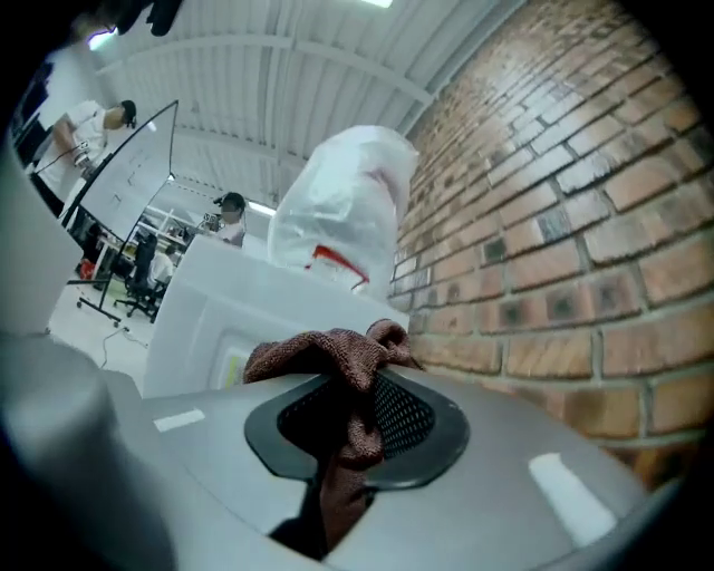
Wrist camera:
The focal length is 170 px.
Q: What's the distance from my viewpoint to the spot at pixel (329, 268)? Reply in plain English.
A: I'd estimate 24.7 centimeters.
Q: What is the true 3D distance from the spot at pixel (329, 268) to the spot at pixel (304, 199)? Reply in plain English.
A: The distance is about 12.0 centimeters.
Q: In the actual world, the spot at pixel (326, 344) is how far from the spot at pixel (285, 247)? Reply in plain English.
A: It's about 20.4 centimeters.
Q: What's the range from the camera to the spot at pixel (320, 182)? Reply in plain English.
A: About 25.4 centimeters from the camera.
